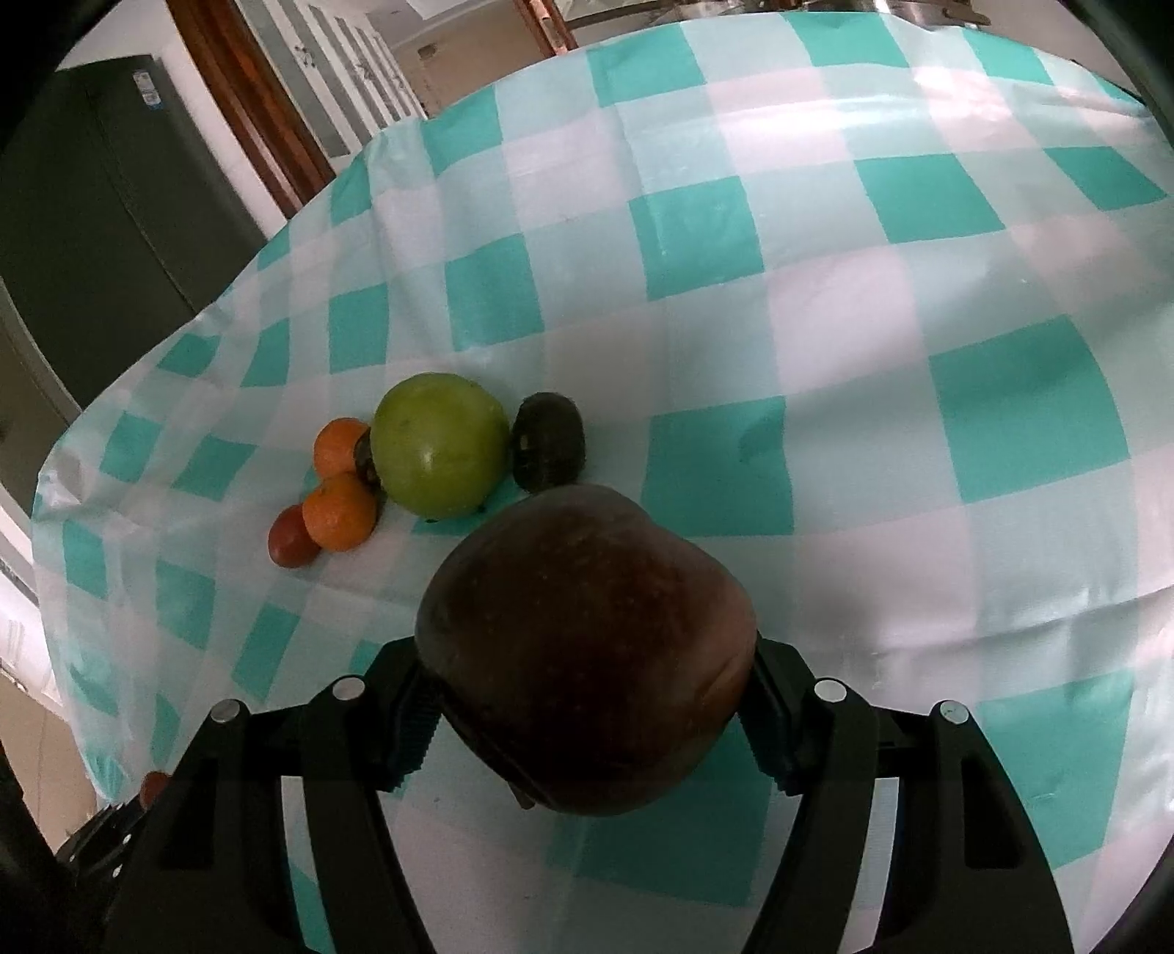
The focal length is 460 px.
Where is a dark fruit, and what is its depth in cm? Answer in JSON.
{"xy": [549, 439], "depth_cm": 17.3}
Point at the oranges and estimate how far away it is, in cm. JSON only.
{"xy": [338, 444], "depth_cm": 22.1}
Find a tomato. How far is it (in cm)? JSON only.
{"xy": [290, 535], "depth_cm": 21.0}
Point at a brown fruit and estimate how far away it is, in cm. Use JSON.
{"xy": [587, 652], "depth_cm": 7.1}
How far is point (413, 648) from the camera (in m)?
0.090
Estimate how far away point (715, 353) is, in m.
0.176
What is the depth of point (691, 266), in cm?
18.6
